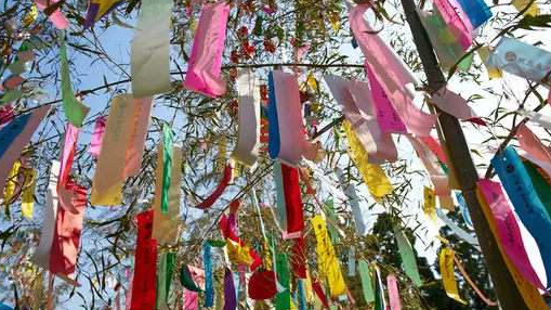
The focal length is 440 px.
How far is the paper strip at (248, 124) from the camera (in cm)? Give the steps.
Endpoints: (250, 70), (244, 165)
Actual size ≈ 24.8 cm
Apparent size = √((250 - 244)² + (165 - 70)²) = 95 px
Depth = focal length · actual size / apparent size = 440 · 24.8 / 95 = 114.9 cm
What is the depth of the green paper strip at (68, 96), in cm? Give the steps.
Endpoints: (60, 34), (87, 114)
Actual size ≈ 19.3 cm
Apparent size = √((87 - 60)² + (114 - 34)²) = 84 px
Depth = focal length · actual size / apparent size = 440 · 19.3 / 84 = 101.1 cm
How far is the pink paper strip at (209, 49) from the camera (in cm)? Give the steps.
Endpoints: (210, 2), (206, 95)
Actual size ≈ 23.4 cm
Apparent size = √((210 - 206)² + (95 - 2)²) = 93 px
Depth = focal length · actual size / apparent size = 440 · 23.4 / 93 = 110.7 cm
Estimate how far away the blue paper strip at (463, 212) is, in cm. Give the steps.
Endpoints: (458, 191), (470, 227)
Actual size ≈ 13.3 cm
Apparent size = √((470 - 458)² + (227 - 191)²) = 38 px
Depth = focal length · actual size / apparent size = 440 · 13.3 / 38 = 154.0 cm
